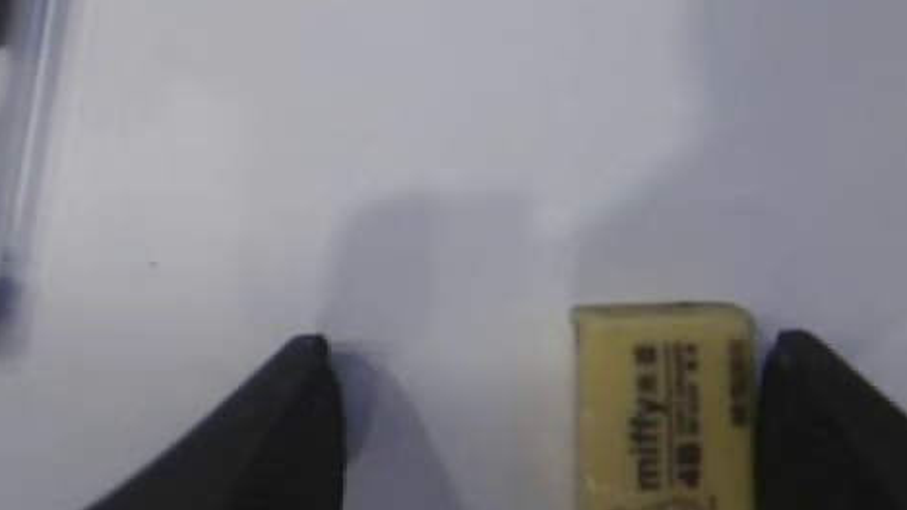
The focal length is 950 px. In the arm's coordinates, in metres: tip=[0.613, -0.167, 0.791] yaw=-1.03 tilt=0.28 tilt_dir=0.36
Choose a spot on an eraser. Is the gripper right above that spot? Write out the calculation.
Eraser: at (665, 439)
Spot straight below the gripper: (541, 350)
Offset right in the image ≈ 0.014 m
Offset up in the image ≈ -0.007 m
Image right, in the arm's axes = (cos(yaw), sin(yaw)) = (cos(-1.03), sin(-1.03)) = (0.515, -0.857)
Image up, in the arm's axes = (-sin(yaw), cos(yaw)) = (0.857, 0.515)
Move = offset right × image right + offset up × image up = 0.014 × (0.515, -0.857) + (-0.007) × (0.857, 0.515) = (0.001, -0.016) m
Goal = tip + move = (0.613, -0.167) + (0.001, -0.016) = (0.614, -0.183) m
Distance to move = √(0.001² + (-0.016)²) = 0.016 m
Lined up (within 0.02 m)? 0.016 < 0.02, so yes
